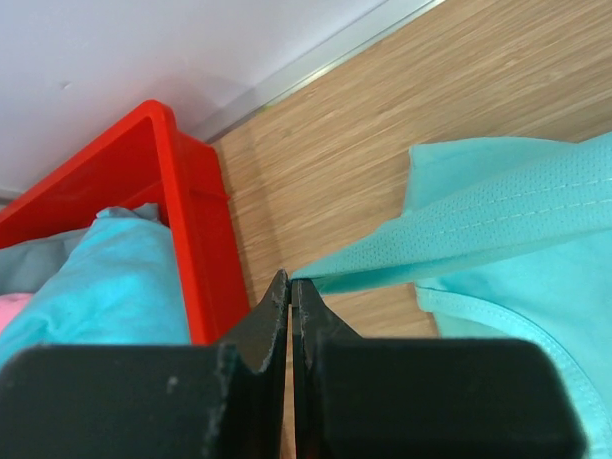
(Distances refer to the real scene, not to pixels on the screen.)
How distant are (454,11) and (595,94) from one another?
0.346 feet

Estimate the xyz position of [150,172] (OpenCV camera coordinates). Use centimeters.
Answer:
(-14.9, -5.4, 37.3)

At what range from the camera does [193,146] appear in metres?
0.330

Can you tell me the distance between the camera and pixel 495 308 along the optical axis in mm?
231

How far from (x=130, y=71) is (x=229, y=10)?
9.7 centimetres

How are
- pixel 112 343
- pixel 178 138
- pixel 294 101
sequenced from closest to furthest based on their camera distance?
pixel 112 343
pixel 178 138
pixel 294 101

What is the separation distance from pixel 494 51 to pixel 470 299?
15.9 cm

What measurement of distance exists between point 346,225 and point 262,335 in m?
0.209

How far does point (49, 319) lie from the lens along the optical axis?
29.0 cm

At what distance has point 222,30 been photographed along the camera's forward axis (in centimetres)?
30.0

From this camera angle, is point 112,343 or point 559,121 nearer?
point 559,121

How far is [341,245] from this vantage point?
293 mm

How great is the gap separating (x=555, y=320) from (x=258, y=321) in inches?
7.65

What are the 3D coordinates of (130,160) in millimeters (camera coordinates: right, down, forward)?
(-158, -62, 350)

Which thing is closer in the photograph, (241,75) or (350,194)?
(350,194)

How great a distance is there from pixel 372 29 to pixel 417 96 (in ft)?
0.274

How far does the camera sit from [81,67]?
0.298 metres

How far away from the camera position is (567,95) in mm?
229

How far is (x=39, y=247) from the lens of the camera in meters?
0.401

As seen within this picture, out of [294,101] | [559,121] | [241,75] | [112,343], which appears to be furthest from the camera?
[241,75]

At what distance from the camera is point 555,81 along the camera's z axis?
23.3 centimetres

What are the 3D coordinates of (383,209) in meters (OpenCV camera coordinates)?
(0.055, -0.014, 0.279)

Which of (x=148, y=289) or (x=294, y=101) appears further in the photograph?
(x=294, y=101)
